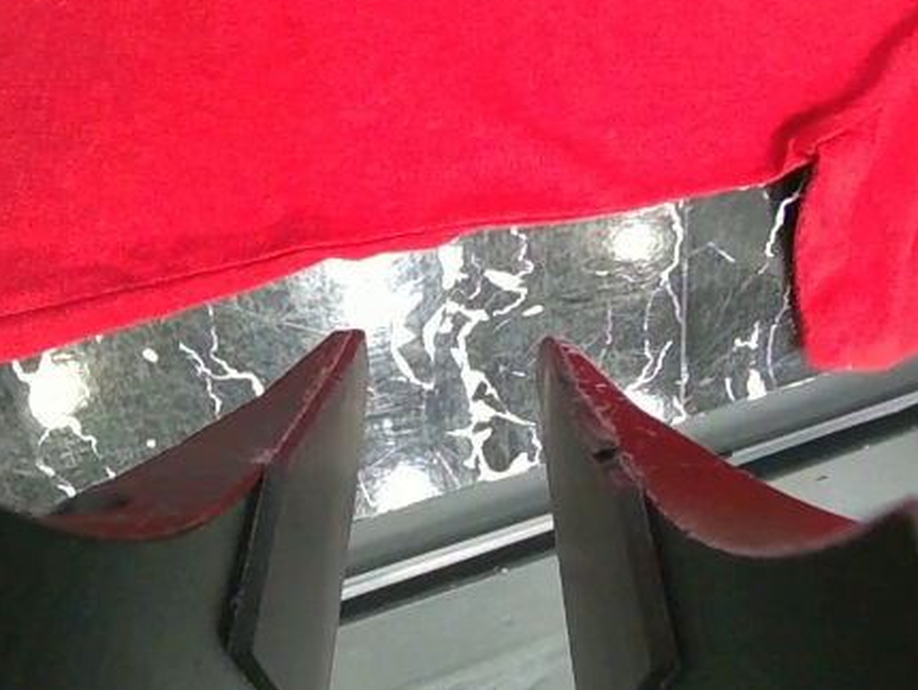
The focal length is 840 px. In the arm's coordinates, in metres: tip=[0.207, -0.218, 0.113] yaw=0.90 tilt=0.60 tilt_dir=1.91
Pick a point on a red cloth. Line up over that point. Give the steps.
Red cloth: pixel (167, 18)
Spot straight below the gripper: (334, 196)
Offset right in the picture ≈ -0.040 m
Offset up in the picture ≈ 0.051 m
Picture right, in the arm's axes = (cos(yaw), sin(yaw)) = (cos(0.90), sin(0.90)) = (0.622, 0.783)
Picture up, in the arm's axes = (-sin(yaw), cos(yaw)) = (-0.783, 0.622)
Move = offset right × picture right + offset up × picture up = -0.040 × (0.622, 0.783) + 0.051 × (-0.783, 0.622) = (-0.065, 0.000) m
New position = tip + move = (0.207, -0.218) + (-0.065, 0.000) = (0.142, -0.218) m
Distance to move = √((-0.065)² + 0.000²) = 0.065 m
Lined up to begin with (within 0.02 m)? 0.065 ≥ 0.02, so no
